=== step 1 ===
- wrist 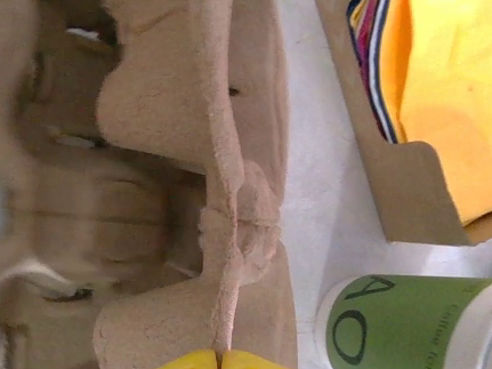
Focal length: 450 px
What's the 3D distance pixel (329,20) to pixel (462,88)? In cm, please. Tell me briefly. The 3D distance between pixel (329,20) and pixel (462,88) comes to 8.8 centimetres.
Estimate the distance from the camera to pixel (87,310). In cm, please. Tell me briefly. The camera depth at pixel (87,310) is 17.1 centimetres.
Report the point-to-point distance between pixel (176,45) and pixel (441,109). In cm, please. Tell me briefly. The 3D distance between pixel (176,45) and pixel (441,109) comes to 19.9 centimetres.
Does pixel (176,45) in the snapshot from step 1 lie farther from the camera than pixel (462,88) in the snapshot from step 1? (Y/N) N
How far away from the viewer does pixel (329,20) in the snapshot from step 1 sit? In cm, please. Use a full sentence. Seen from the camera, pixel (329,20) in the snapshot from step 1 lies at a depth of 26.6 centimetres.
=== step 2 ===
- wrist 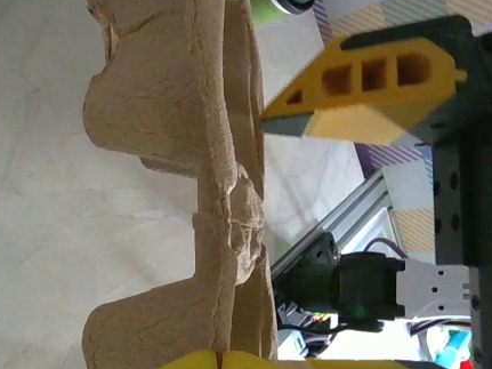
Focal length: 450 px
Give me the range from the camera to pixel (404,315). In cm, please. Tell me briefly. Pixel (404,315) sits 46.4 centimetres from the camera.
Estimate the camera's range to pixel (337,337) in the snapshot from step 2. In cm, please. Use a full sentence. The camera is separated from pixel (337,337) in the snapshot from step 2 by 65.6 centimetres.
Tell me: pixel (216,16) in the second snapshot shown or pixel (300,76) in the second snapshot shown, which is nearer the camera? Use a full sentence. Comparing how far pixel (216,16) in the second snapshot shown and pixel (300,76) in the second snapshot shown are from the camera, the nearer is pixel (216,16) in the second snapshot shown.
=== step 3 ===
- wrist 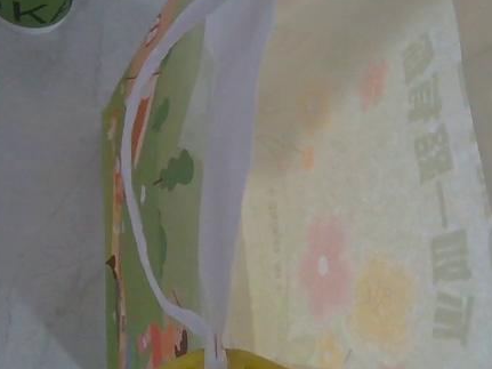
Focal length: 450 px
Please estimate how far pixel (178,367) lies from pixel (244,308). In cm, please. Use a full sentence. In the real scene, pixel (178,367) and pixel (244,308) are separated by 26.5 centimetres, point to point.
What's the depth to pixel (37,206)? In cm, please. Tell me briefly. In camera coordinates, pixel (37,206) has a depth of 31.4 centimetres.
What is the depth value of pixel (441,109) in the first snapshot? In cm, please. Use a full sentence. The depth of pixel (441,109) in the first snapshot is 26.4 centimetres.
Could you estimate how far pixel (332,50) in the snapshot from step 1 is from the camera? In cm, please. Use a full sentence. The camera is separated from pixel (332,50) in the snapshot from step 1 by 27.2 centimetres.
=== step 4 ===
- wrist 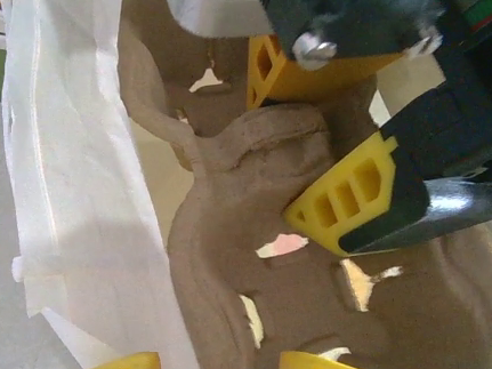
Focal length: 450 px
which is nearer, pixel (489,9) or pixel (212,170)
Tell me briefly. Depth-wise, of pixel (489,9) and pixel (212,170), the nearer is pixel (489,9).
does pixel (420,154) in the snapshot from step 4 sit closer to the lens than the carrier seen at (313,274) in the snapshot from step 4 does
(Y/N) Y
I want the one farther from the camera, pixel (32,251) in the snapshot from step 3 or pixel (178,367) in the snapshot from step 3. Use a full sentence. Between pixel (32,251) in the snapshot from step 3 and pixel (178,367) in the snapshot from step 3, the greater distance from the camera belongs to pixel (32,251) in the snapshot from step 3.
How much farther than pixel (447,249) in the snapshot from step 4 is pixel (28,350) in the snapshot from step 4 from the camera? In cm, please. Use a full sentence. The depth gap between pixel (447,249) in the snapshot from step 4 and the farther pixel (28,350) in the snapshot from step 4 is 13.6 centimetres.
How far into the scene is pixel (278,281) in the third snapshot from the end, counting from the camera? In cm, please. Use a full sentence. The distance from the camera to pixel (278,281) in the third snapshot from the end is 56.5 centimetres.
